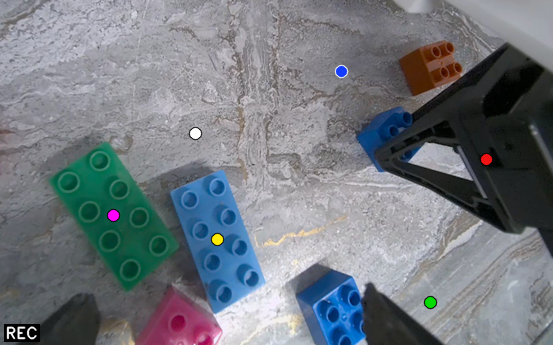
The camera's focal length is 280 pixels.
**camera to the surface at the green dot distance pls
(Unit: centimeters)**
Approximately 23.2 cm

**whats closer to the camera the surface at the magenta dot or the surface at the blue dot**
The surface at the magenta dot

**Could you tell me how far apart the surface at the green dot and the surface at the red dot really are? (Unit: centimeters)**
Approximately 12.3 cm

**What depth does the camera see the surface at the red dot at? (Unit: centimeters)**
Approximately 15.2 cm

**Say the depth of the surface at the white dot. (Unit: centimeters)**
Approximately 16.9 cm

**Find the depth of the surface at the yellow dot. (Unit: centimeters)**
Approximately 15.1 cm

